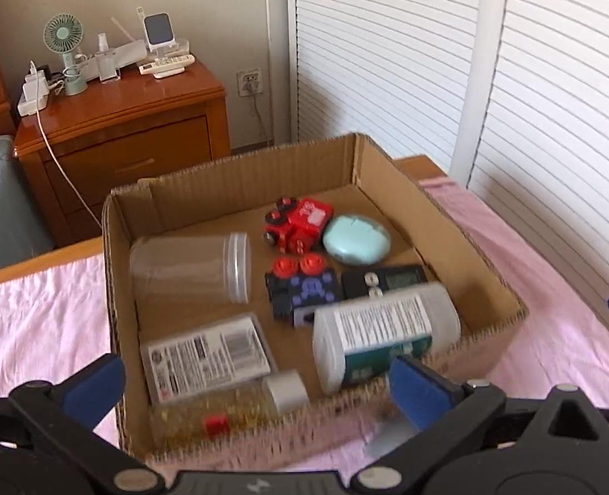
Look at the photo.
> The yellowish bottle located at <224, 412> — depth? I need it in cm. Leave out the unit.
21.5
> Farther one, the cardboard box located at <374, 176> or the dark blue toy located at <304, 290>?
cardboard box
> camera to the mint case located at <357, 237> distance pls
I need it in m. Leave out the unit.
0.343
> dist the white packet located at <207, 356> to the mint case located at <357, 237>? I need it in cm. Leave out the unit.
15.5
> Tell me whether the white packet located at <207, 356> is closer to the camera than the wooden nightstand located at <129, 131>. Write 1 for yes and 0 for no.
1
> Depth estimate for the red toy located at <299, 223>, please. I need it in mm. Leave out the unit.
351
